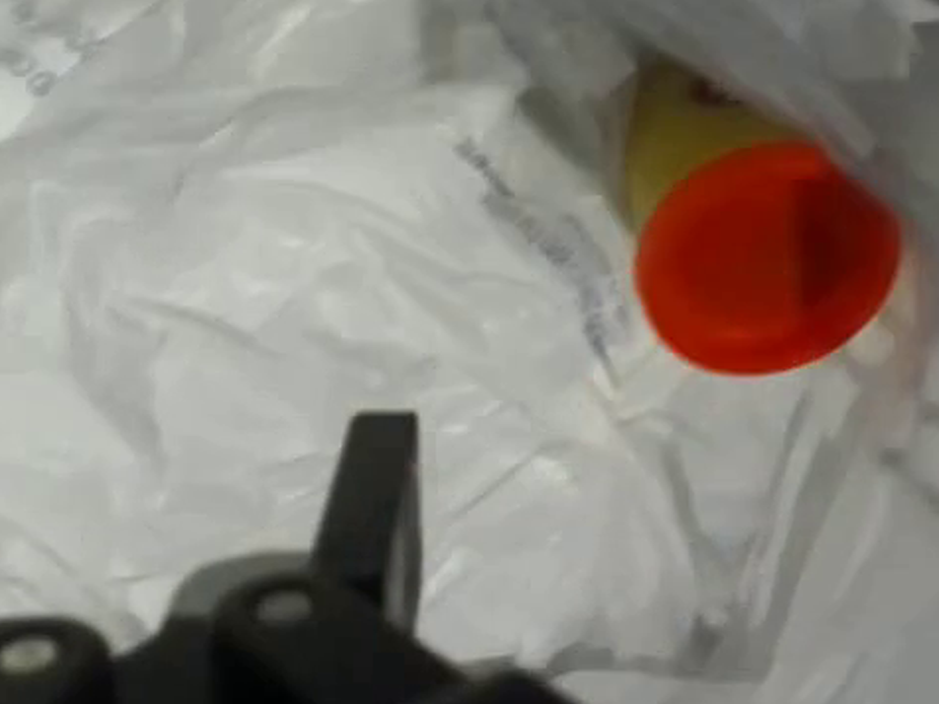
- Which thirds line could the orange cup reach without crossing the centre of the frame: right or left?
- Right
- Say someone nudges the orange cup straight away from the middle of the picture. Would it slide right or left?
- Right
